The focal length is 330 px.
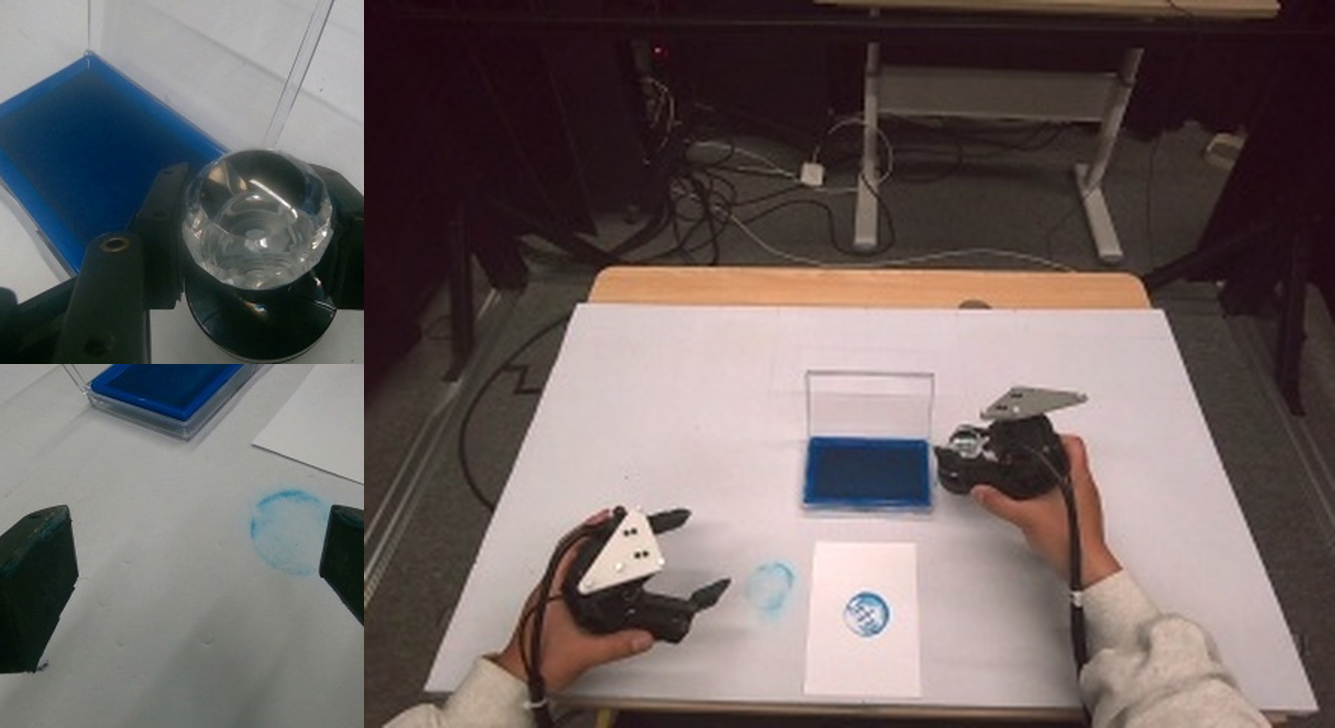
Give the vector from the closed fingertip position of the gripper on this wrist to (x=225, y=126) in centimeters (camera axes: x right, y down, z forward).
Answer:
(0.3, -3.8, 7.6)

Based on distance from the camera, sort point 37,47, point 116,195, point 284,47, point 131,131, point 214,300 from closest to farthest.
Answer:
point 214,300
point 116,195
point 131,131
point 284,47
point 37,47

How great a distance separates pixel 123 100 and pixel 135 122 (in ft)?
0.06

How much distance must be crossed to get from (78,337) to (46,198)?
0.12 m

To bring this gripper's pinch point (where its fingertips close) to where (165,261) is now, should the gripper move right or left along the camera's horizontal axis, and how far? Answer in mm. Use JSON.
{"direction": "left", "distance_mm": 25}

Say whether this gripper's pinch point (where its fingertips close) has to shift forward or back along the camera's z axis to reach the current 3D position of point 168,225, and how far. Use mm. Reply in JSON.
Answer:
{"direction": "back", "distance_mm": 33}

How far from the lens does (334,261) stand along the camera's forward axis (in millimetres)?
79

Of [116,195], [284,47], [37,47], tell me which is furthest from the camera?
[37,47]

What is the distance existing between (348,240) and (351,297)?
0.052ft

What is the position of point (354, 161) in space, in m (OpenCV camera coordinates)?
(0.089, -0.011, 0.162)

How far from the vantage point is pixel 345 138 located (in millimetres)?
171

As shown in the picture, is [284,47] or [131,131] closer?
[131,131]

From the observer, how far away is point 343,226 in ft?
0.24

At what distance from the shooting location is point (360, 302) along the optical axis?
0.08 m

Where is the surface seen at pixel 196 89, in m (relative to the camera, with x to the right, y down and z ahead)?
(0.009, -0.057, 0.206)

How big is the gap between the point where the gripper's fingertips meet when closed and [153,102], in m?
0.09

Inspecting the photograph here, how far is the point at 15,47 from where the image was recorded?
0.25 m

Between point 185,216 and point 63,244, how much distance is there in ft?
0.26

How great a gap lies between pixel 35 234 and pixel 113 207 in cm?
4.4

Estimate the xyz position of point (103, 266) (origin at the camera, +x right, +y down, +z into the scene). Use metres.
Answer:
(-0.015, 0.016, 0.066)

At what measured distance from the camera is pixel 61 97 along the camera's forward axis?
19.5 cm

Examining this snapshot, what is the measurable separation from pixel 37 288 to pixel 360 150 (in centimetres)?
16.9

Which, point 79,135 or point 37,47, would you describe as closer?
point 79,135

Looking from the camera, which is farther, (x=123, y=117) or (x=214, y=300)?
(x=123, y=117)

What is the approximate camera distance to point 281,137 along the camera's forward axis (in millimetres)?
177

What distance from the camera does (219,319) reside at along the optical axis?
8.8 cm

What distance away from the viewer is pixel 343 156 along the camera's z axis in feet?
0.54
